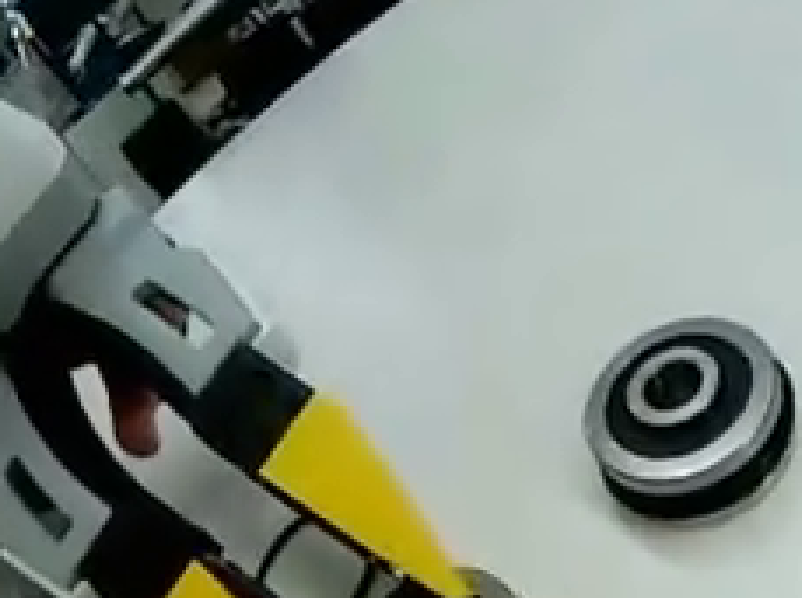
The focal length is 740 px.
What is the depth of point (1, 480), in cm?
14.1
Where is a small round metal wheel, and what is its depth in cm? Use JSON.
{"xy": [688, 417], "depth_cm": 13.9}
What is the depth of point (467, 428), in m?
0.201
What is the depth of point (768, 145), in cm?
21.7
